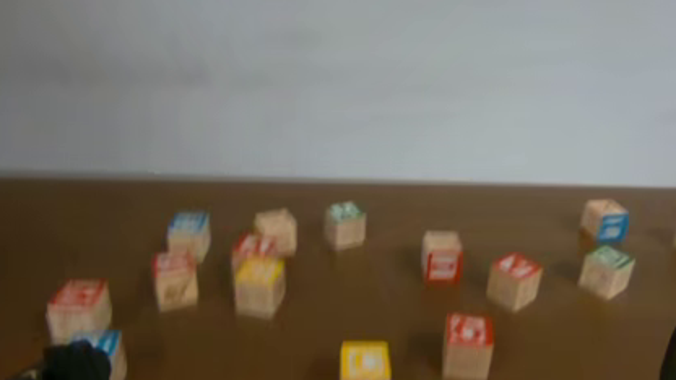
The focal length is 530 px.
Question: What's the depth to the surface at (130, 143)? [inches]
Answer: The surface at (130, 143) sits about 25.0 inches away.

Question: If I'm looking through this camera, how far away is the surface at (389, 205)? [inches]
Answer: That's 23.5 inches.

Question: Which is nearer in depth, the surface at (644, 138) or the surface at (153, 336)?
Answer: The surface at (153, 336) is the nearer one.

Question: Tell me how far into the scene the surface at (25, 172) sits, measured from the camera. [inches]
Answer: Around 25.8 inches.

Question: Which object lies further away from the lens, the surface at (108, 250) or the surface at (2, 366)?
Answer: The surface at (108, 250) is further away.

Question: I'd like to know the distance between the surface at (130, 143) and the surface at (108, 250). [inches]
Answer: Approximately 6.9 inches.

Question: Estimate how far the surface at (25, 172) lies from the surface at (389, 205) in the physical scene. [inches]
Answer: Around 17.3 inches.

